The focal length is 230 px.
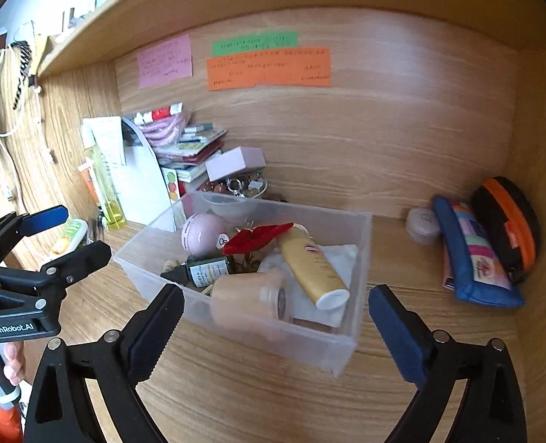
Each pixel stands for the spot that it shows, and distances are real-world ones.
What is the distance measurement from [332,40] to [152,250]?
37.5 cm

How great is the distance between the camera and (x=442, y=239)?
0.301m

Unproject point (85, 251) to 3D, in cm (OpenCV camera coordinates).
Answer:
(-10.9, 1.7, 10.3)

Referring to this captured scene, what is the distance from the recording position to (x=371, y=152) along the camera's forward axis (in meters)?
0.322

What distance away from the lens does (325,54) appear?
0.261 m

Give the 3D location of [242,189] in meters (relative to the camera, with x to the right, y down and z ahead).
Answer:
(-0.047, -0.049, 0.355)

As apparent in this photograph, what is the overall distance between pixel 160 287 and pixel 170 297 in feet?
0.414

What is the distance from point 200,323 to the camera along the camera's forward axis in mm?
218

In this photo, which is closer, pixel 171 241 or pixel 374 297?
pixel 374 297

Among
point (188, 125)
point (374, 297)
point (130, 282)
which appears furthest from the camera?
point (188, 125)

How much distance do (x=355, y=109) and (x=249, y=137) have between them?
17.8cm

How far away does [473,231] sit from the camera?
21.8cm

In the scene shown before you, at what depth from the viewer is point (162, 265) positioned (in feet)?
0.911

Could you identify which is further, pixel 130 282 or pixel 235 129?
pixel 235 129

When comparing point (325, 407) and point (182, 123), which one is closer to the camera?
point (325, 407)

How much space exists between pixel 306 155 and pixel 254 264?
0.196m

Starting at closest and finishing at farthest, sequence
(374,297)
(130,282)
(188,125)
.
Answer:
(374,297) → (130,282) → (188,125)

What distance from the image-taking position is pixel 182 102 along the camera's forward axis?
36.7 cm

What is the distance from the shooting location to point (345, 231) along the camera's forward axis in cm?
26.9

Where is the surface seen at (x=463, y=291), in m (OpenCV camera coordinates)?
(0.203, 0.075, 0.177)

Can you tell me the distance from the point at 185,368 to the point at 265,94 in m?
0.375

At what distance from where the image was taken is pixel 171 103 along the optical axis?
37.4 centimetres

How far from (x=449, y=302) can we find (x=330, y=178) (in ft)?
0.859
